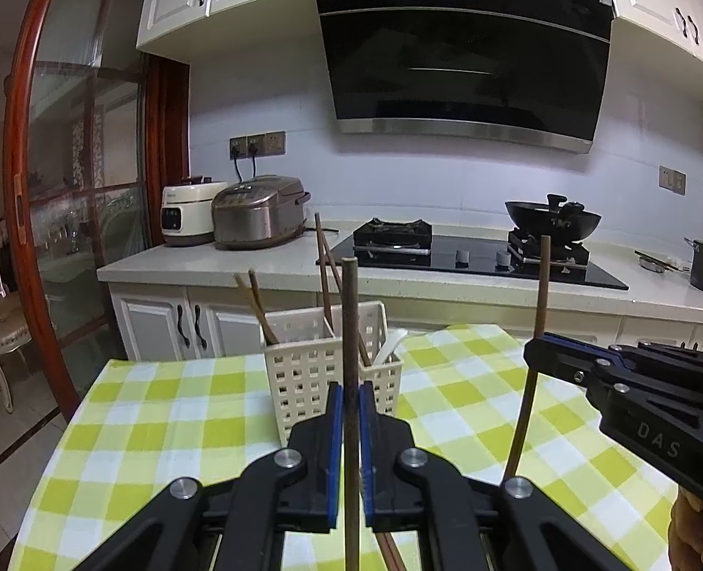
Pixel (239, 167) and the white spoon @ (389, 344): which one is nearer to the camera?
the white spoon @ (389, 344)
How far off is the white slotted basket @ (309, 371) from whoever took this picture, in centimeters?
33.1 cm
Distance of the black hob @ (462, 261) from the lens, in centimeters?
75.6 cm
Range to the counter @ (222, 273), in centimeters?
78.0 cm
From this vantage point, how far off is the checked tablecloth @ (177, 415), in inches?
16.0 in
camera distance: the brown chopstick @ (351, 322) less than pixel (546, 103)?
yes
